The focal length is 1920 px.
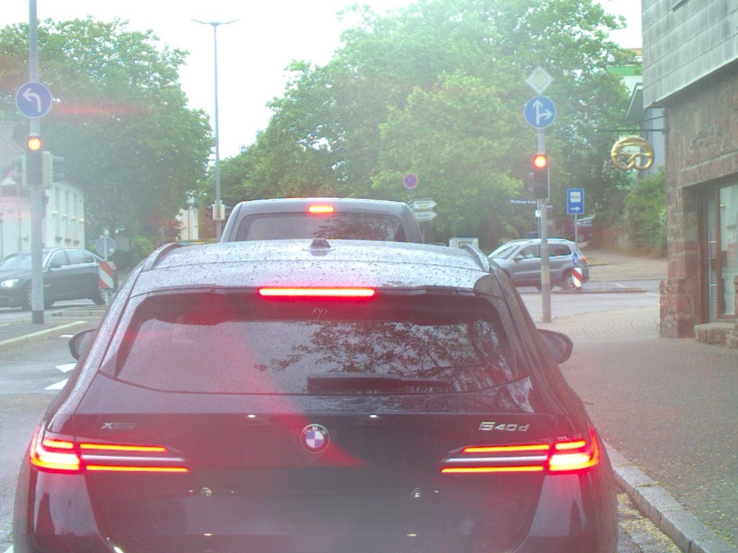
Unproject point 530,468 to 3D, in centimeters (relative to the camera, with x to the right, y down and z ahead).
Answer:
(45, 53, 537)

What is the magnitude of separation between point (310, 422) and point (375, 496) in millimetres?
267

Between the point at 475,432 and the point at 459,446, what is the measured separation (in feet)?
0.20

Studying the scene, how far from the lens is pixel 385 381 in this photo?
5325mm

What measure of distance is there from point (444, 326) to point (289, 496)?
2.06 ft

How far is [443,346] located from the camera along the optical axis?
5.34 metres

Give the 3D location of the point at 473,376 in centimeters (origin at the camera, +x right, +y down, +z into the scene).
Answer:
(29, 27, 534)

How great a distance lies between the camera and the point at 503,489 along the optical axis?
531 cm

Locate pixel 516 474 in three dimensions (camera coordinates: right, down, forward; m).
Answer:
(0.41, 0.55, 5.33)

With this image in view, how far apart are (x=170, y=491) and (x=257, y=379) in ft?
1.27

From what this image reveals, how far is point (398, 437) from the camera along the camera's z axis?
208 inches

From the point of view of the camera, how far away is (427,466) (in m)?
5.32

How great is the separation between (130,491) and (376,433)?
0.70 m

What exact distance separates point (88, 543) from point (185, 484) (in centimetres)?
31

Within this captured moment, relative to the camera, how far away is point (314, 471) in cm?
529

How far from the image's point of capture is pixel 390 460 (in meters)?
5.27

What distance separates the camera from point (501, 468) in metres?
5.31

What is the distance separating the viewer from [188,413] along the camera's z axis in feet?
17.5
